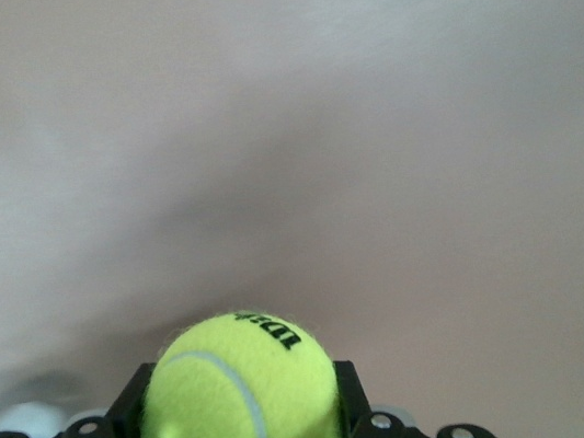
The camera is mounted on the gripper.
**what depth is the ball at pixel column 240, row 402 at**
12.2 cm

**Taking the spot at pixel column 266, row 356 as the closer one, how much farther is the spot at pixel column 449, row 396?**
37.0 cm

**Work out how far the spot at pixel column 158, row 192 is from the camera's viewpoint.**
43.4 cm

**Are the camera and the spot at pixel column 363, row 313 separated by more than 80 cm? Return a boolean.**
false

